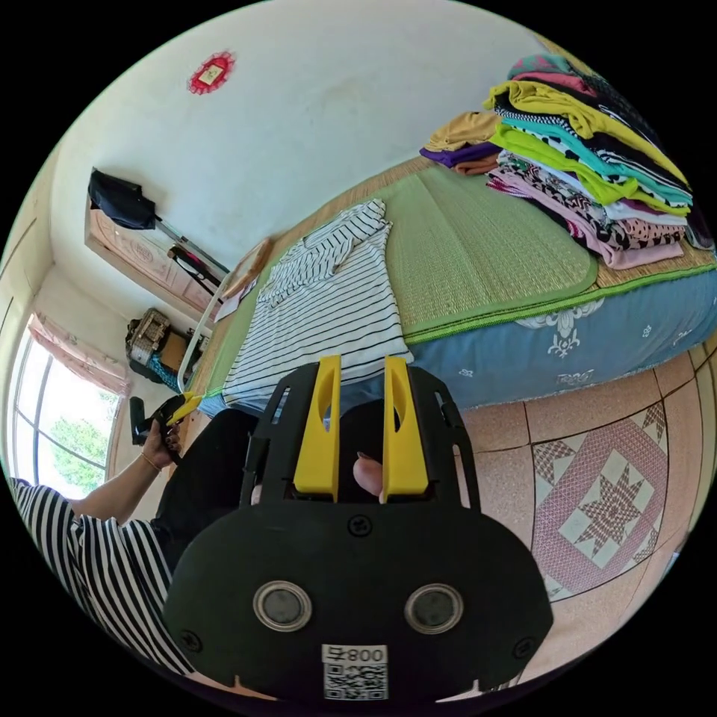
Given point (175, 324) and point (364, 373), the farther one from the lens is point (175, 324).
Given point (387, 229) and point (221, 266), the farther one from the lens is point (221, 266).
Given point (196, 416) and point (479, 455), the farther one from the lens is point (196, 416).
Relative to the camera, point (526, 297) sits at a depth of 240 millimeters.
